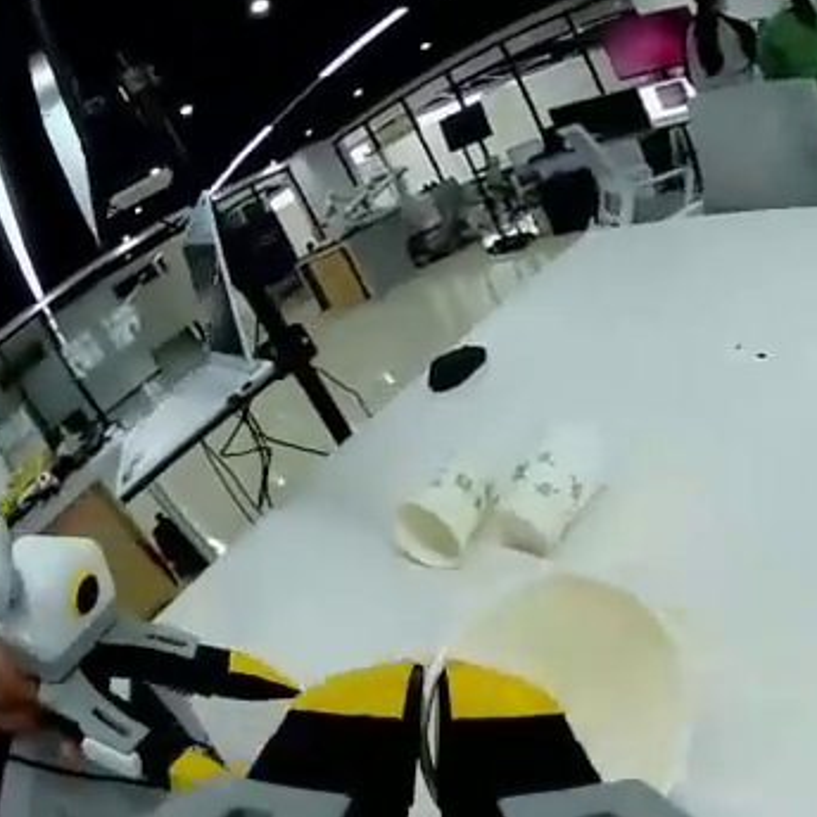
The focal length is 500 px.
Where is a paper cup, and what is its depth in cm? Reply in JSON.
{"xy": [554, 480], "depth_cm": 36.7}
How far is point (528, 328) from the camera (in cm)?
76.6
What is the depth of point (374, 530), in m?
0.504
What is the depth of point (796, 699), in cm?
18.5
